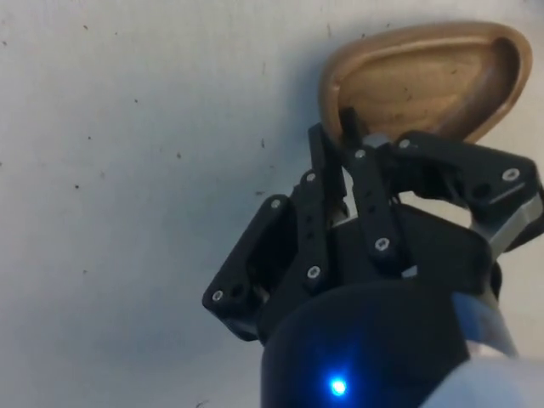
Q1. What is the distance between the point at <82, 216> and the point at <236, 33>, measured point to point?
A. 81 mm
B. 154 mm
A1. B.

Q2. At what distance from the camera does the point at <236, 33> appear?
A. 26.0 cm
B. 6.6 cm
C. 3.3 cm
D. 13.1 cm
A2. A.

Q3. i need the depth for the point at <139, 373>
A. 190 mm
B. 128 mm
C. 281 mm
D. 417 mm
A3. D.

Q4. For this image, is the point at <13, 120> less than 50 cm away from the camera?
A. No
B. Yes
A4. B.

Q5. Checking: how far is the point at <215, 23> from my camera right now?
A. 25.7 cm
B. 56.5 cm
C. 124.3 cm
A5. A.

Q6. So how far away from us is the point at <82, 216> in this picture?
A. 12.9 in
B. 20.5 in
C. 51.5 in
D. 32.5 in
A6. A.

